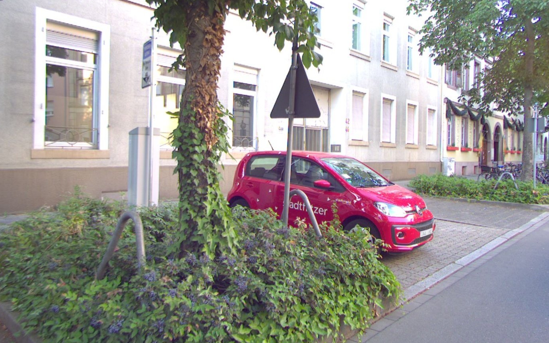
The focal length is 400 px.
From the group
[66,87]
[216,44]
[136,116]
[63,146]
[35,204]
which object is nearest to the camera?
[216,44]

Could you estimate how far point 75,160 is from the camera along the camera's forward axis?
8096 mm

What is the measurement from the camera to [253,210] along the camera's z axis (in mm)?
6904

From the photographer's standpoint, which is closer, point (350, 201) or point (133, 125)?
point (350, 201)

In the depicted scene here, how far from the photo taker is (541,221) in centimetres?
906

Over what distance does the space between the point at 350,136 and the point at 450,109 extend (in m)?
10.6

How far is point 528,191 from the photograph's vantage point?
11.4 m

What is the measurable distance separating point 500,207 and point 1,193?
11.9 meters

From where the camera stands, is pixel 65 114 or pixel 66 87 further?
pixel 66 87

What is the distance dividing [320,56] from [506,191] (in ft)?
36.0

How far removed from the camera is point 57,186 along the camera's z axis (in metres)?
7.83

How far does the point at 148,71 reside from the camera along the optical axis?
13.3 meters

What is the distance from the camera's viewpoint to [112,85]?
28.1 ft

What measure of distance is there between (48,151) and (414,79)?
1685 centimetres

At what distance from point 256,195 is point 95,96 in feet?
14.5

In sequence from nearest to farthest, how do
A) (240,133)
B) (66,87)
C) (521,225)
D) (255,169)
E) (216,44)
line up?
(216,44), (255,169), (521,225), (240,133), (66,87)

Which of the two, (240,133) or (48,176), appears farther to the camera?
(240,133)

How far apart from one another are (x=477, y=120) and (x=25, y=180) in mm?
27531

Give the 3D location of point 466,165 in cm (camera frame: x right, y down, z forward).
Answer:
(1257, -41, 2588)

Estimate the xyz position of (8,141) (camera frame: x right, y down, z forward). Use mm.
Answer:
(-4895, -527, 7224)

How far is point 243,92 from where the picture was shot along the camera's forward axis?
1158cm

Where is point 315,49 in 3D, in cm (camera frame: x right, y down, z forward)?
(34, -96, 319)

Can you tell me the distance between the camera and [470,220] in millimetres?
8895
